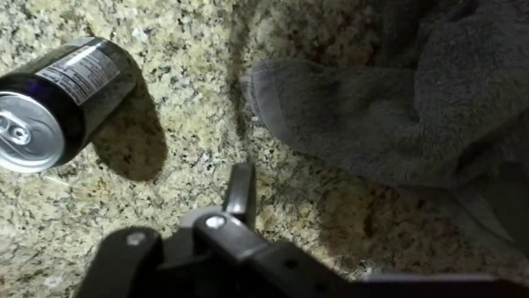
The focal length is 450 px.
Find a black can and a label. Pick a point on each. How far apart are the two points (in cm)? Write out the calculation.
Black can: at (55, 102), depth ≈ 26.6 cm
Label: at (82, 73), depth ≈ 29.7 cm
Offset in the image plane ≈ 2.1 cm
Depth offset = 29.7 - 26.6 = 3.1 cm
Distance = √(offset in the image plane² + depth offset²) = √(2.1² + 3.1²) = 3.7 cm
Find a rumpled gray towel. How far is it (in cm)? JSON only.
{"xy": [480, 75], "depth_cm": 26.8}
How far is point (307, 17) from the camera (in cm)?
35.3
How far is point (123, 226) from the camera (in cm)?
44.6
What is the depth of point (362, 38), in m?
0.359
